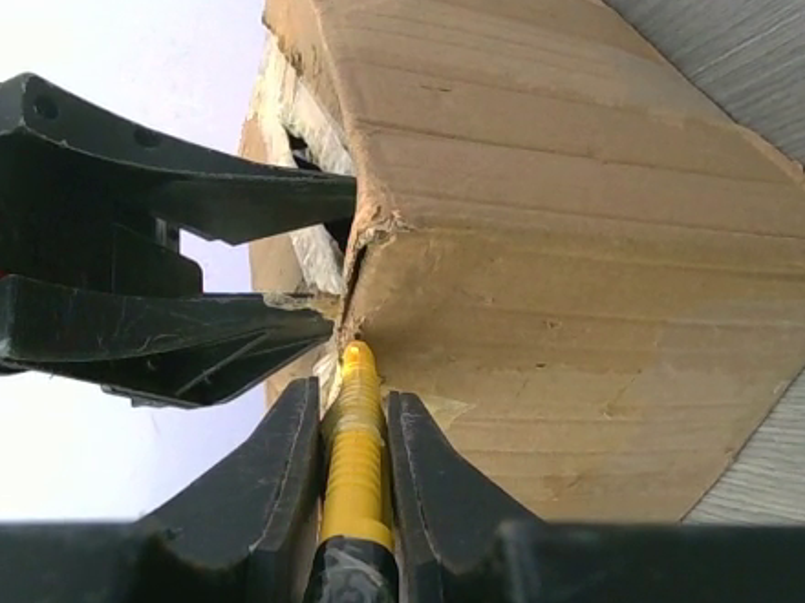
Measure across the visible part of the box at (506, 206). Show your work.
Actual size ≈ 25.5 cm
Opposite edges: (265, 7), (762, 419)
Size in the image = √((762 − 265)² + (419 − 7)²) = 646 px
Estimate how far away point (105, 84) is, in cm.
79.8
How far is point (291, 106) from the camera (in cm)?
27.7
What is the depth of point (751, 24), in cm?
28.3
